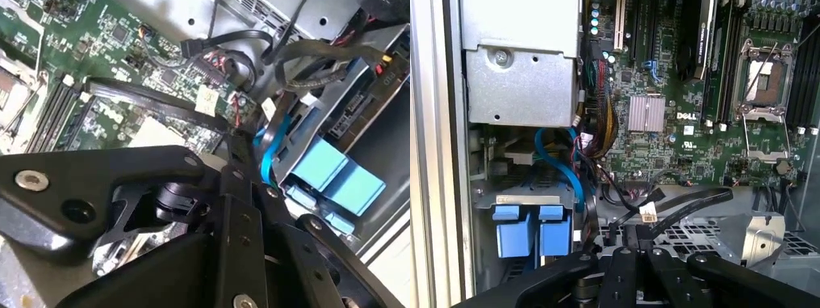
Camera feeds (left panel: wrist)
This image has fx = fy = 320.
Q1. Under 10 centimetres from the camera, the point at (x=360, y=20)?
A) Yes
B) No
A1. B

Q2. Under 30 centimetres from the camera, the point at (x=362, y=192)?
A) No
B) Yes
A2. B

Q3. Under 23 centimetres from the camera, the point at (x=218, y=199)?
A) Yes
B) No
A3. A

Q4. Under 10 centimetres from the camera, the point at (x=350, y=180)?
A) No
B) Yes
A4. A

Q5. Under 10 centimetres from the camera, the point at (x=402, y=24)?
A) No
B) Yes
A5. A

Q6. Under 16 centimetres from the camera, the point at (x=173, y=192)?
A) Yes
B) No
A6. A

